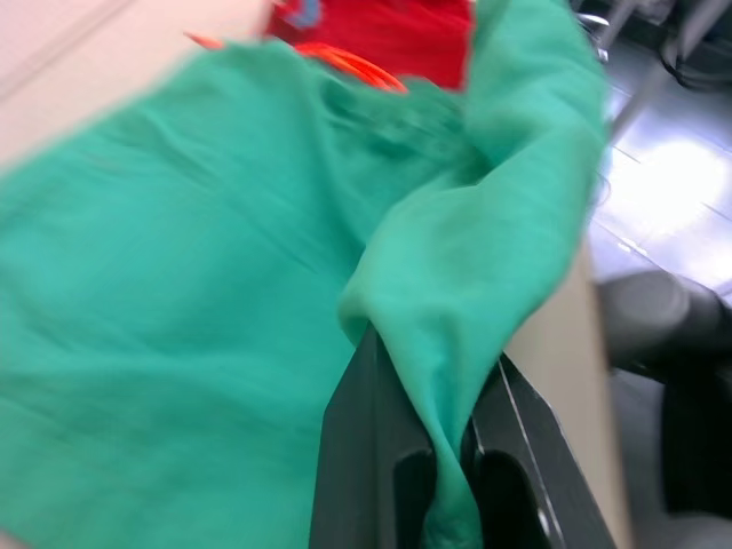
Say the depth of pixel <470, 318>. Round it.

Around 7 cm.

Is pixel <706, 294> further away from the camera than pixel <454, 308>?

Yes.

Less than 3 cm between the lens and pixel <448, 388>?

No.

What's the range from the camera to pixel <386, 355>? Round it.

I'd say 7 cm.

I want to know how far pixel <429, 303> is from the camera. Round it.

The camera is 7 cm from pixel <429, 303>.

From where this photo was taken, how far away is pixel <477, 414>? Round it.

6 cm from the camera.

